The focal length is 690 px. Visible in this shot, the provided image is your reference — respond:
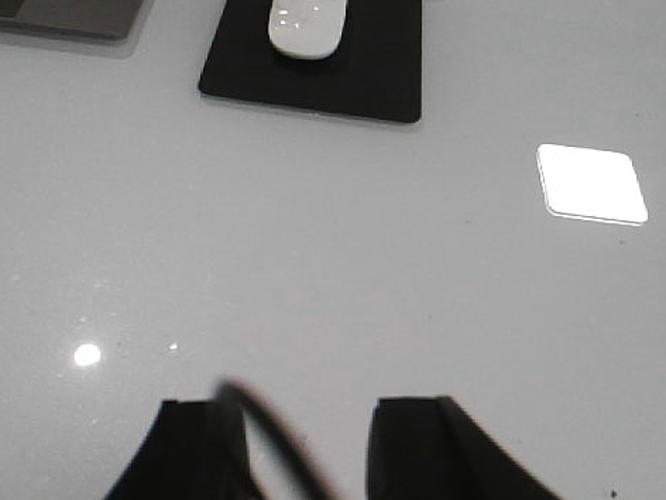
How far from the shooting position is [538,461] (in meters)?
0.349

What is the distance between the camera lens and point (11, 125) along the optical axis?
0.458 metres

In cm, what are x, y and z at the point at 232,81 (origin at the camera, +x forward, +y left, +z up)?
(51.4, 7.5, 12.5)

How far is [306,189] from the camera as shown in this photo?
0.453 metres

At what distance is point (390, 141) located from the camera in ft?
1.625

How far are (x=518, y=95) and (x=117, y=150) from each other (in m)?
0.305

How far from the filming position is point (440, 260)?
428 millimetres

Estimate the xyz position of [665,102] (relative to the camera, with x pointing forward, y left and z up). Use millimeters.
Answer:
(567, -259, 115)

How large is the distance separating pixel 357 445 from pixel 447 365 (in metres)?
0.071

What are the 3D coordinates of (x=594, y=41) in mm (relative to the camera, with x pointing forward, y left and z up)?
(614, -222, 177)

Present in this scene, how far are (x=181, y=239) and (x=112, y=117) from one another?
4.81 inches

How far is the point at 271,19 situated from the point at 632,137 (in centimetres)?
28.5

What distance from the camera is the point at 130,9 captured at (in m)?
0.548

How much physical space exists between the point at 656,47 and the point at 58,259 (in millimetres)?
520

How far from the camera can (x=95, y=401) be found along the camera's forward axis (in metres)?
0.337

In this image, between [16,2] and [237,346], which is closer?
[237,346]

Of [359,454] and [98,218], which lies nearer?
[359,454]

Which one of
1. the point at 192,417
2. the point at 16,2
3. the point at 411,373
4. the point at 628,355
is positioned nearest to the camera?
the point at 192,417

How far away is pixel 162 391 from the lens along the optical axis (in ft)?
1.133

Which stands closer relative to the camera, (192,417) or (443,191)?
(192,417)

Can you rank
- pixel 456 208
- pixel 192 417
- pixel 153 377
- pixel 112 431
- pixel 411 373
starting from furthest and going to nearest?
pixel 456 208, pixel 411 373, pixel 153 377, pixel 112 431, pixel 192 417

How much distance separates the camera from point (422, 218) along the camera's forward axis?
0.450 m

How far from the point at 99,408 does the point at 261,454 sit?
8.3cm
